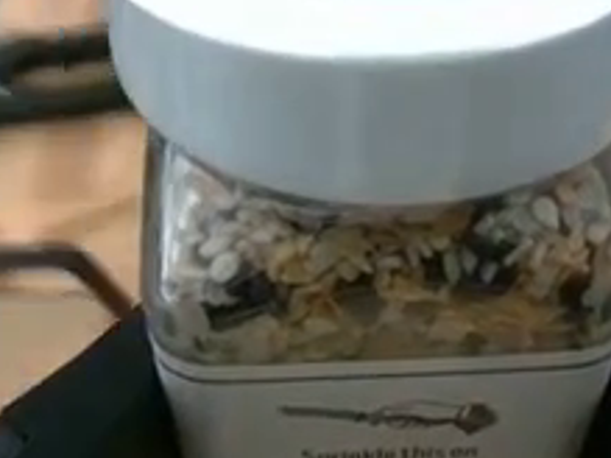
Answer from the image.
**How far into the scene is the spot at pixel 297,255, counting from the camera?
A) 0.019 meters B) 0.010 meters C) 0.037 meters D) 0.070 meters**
D) 0.070 meters

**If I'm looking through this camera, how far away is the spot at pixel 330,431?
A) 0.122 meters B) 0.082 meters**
B) 0.082 meters

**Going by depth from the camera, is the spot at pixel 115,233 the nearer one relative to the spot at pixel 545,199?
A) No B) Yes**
A) No

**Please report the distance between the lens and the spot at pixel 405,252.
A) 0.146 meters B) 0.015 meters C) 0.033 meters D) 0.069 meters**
D) 0.069 meters

